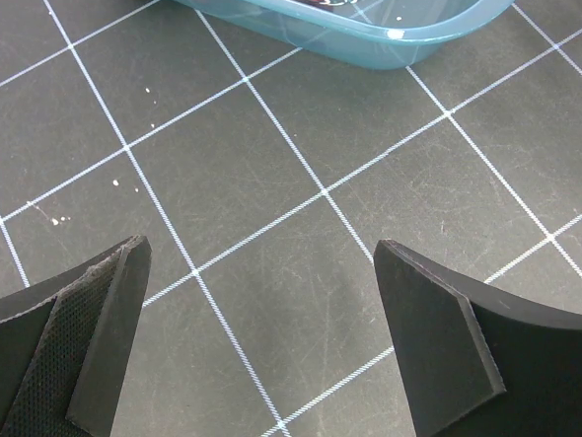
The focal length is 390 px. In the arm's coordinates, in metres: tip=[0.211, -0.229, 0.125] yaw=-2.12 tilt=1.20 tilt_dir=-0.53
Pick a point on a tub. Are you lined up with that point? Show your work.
Tub: at (385, 15)
Going straight down, the gripper lands at: (274, 284)
Error right in the picture ~ 0.091 m
Error up in the picture ~ 0.209 m
Picture right, in the arm's axes = (cos(yaw), sin(yaw)) = (cos(-2.12), sin(-2.12)) = (-0.522, -0.853)
Picture up, in the arm's axes = (-sin(yaw), cos(yaw)) = (0.853, -0.522)
Move = error right * picture right + error up * picture up = 0.091 * (-0.522, -0.853) + 0.209 * (0.853, -0.522) = (0.131, -0.187) m
Target = tip + move = (0.211, -0.229) + (0.131, -0.187) = (0.342, -0.416) m
Distance to move = sqrt(0.131**2 + (-0.187)**2) = 0.228 m
Lined up (within 0.02 m)? 0.228 >= 0.02, so no
